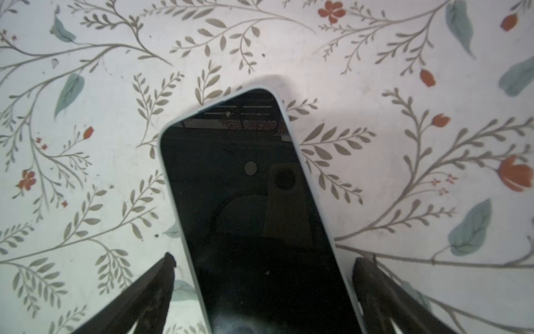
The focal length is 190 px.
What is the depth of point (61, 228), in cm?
12.2
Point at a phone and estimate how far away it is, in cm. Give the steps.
Pixel: (271, 284)
Endpoints: (186, 251), (316, 206)
Size in the image = √((316 − 186)² + (251 − 206)²) = 138 px
Physical size ≈ 7.7 cm
Depth = focal length × physical size / size in the image = 190 × 7.7 / 138 = 10.6 cm
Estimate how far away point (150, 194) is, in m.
0.12
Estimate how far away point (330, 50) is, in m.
0.12
